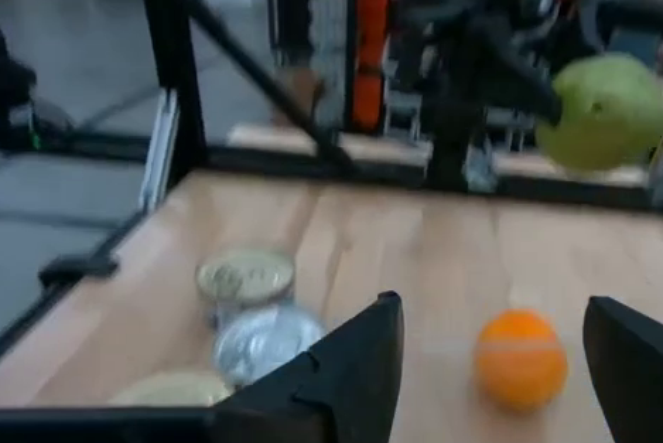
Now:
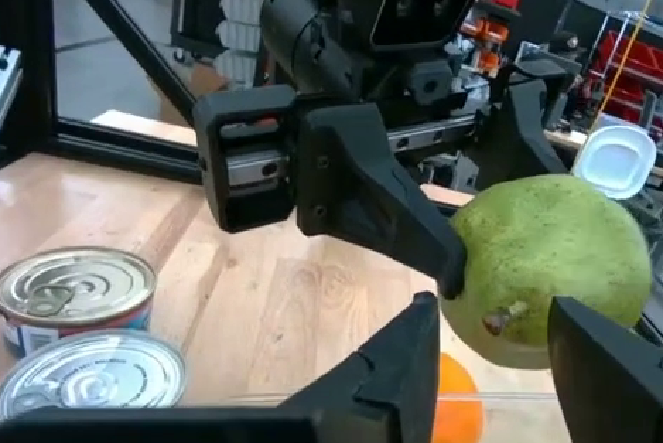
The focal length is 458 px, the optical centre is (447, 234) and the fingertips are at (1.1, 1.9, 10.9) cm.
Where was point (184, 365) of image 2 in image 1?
[324, 328]
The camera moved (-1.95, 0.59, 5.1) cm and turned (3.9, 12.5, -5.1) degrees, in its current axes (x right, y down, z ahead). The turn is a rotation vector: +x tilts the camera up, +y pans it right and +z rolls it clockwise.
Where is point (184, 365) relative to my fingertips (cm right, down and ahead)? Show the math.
In image 1: (324, 328)
Lens distortion: small, but the parallax is too slight for a reliable depth
Estimated depth ≈ 28.1 cm
Right of the camera ≈ -16.3 cm
Down from the camera ≈ 8.1 cm
From the fingertips = (right, down, depth) - fingertips = (-16.3, 8.1, 28.1) - (1.1, 1.9, 10.9) = (-17.4, 6.2, 17.2) cm
Between the fingers? no
